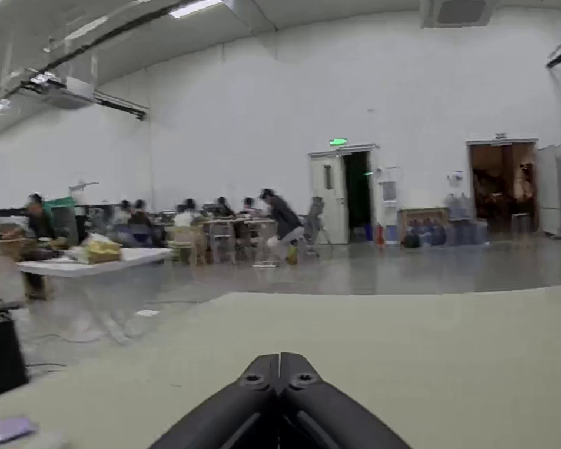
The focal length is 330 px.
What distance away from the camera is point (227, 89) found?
25.526 feet

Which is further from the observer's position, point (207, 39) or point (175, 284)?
point (207, 39)

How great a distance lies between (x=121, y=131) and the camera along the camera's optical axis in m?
8.844

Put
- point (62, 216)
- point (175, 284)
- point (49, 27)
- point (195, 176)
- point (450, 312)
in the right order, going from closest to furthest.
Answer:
point (450, 312) → point (175, 284) → point (49, 27) → point (62, 216) → point (195, 176)

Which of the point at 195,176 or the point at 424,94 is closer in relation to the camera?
the point at 424,94

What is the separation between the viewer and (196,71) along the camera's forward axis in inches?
315.96

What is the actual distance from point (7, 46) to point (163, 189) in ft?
18.258

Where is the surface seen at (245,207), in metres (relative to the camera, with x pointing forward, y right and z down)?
(6.804, -0.708, -0.347)

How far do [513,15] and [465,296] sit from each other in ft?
26.302

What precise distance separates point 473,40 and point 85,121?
11.158m

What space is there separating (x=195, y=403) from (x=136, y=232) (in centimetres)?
554.4

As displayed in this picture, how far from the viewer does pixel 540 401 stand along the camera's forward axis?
48.1 centimetres

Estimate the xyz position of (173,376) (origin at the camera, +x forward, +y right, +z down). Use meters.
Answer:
(0.780, -0.272, 0.393)

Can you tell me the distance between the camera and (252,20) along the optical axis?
5.951 metres

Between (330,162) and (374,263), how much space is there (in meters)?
2.920

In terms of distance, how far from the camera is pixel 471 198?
614.9 centimetres

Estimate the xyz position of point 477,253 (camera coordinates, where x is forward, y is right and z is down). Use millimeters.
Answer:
(4905, 3235, 511)

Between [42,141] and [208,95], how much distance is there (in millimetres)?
6412

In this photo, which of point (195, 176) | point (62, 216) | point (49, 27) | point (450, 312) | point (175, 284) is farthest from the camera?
point (195, 176)

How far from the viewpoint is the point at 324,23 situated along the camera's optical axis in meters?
6.899

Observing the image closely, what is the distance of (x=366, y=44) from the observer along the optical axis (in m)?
6.667

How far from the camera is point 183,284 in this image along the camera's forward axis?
4191mm
